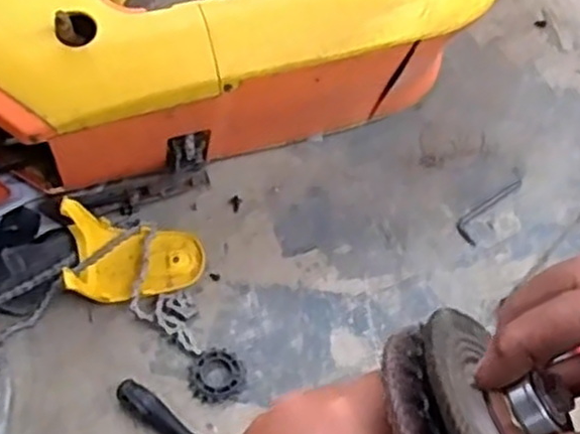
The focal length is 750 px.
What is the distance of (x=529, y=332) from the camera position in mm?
268

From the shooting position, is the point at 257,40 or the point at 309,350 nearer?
the point at 257,40

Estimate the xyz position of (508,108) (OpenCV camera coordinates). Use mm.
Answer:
(325, -162, 1115)

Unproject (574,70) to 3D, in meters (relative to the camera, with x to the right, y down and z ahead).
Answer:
(0.433, -0.223, 1.140)

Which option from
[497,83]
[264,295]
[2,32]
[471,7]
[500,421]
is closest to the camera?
[500,421]

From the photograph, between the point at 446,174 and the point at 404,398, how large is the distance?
0.81 metres

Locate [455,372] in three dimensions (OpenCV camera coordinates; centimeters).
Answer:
(6.1, 5.8, 28.1)

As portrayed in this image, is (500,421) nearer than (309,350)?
Yes

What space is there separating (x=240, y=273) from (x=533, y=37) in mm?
612

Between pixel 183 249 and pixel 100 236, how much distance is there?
10.1 cm

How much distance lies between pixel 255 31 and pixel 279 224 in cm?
27.1

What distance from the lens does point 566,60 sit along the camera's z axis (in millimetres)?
1150

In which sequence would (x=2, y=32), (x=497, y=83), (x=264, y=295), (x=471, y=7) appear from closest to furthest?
(x=2, y=32) → (x=471, y=7) → (x=264, y=295) → (x=497, y=83)

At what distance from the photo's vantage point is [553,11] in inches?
47.07

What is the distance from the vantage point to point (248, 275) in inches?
37.07

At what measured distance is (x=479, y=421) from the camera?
0.910 feet

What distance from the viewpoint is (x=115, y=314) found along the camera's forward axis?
2.925ft

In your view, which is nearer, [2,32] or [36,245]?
[2,32]

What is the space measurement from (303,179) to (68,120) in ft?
1.18

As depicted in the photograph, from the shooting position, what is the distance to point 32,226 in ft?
3.03

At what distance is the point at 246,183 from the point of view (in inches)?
39.54

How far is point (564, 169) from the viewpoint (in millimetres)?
1039

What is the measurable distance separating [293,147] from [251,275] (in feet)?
0.67
